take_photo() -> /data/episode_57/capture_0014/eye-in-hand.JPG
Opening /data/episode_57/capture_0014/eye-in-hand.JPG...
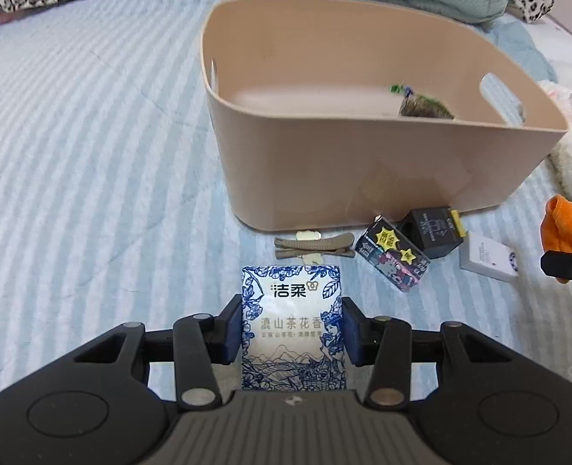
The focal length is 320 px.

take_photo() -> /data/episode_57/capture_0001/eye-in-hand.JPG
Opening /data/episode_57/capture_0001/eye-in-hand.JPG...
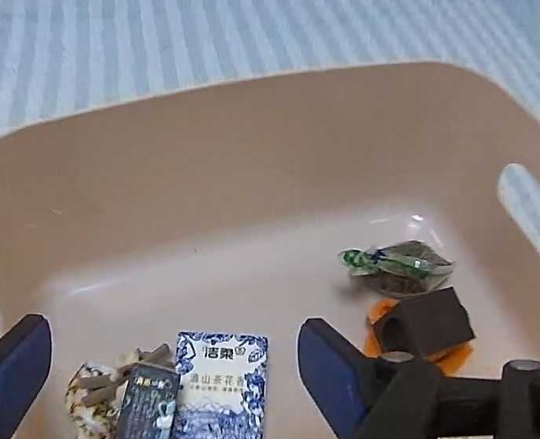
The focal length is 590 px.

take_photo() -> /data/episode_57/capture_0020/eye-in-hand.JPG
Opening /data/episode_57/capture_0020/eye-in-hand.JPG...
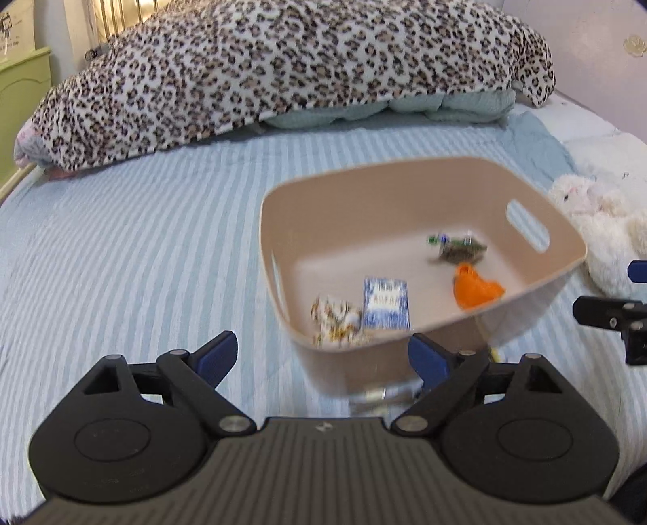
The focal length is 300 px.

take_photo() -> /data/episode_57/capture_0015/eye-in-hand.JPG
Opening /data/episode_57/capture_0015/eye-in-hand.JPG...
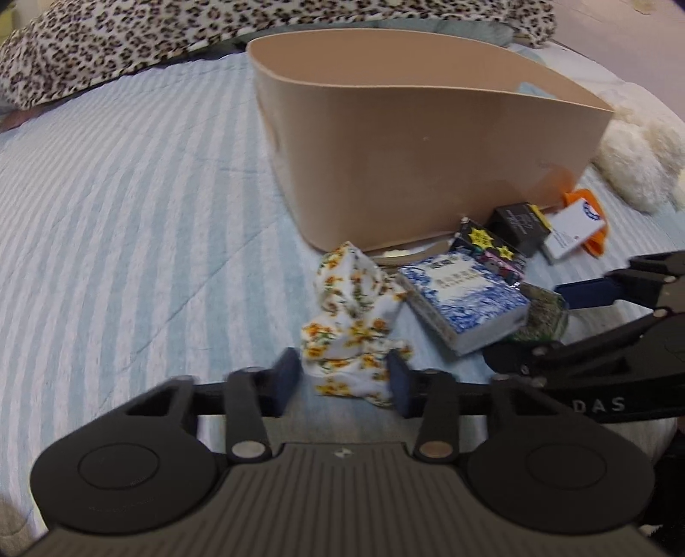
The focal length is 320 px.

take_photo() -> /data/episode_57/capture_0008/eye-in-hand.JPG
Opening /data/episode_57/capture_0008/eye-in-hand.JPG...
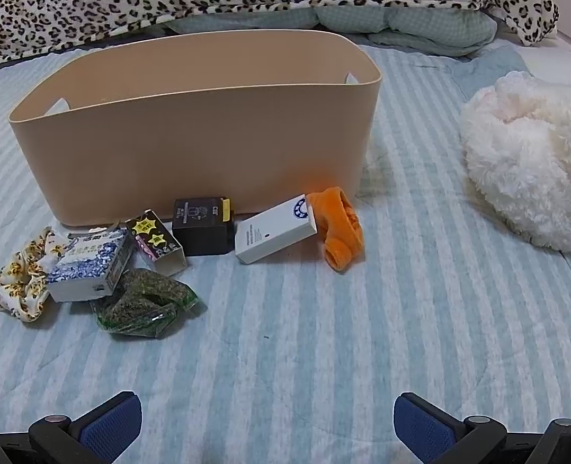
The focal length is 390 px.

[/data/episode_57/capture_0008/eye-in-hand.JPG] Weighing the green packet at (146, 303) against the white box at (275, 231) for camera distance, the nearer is the green packet.
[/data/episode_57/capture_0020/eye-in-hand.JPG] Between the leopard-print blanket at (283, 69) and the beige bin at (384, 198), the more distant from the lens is the leopard-print blanket.
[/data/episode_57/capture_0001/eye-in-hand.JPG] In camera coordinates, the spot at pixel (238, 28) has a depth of 0.51 metres.
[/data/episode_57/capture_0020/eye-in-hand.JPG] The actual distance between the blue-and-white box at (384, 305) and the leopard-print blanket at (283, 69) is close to 0.49 metres.
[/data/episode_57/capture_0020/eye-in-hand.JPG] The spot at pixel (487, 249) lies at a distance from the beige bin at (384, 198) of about 0.16 metres.
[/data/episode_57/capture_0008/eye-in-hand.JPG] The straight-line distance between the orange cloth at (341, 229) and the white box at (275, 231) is 0.05 metres.
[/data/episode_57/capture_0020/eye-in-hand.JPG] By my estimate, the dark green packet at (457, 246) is 0.32 metres from the camera.
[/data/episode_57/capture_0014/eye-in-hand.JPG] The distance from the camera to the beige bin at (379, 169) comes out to 0.17 metres.
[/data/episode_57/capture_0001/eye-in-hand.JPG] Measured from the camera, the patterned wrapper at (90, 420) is 0.25 metres away.
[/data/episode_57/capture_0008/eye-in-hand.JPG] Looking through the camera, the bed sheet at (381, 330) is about 0.27 metres away.
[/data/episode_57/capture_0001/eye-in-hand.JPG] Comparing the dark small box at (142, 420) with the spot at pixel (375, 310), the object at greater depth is the spot at pixel (375, 310).
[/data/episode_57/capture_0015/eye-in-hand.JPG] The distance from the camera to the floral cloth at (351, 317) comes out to 0.14 metres.
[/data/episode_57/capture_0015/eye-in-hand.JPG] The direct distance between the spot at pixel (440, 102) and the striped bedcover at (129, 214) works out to 0.23 metres.
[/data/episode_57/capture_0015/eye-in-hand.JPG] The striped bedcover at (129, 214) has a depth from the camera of 0.21 metres.
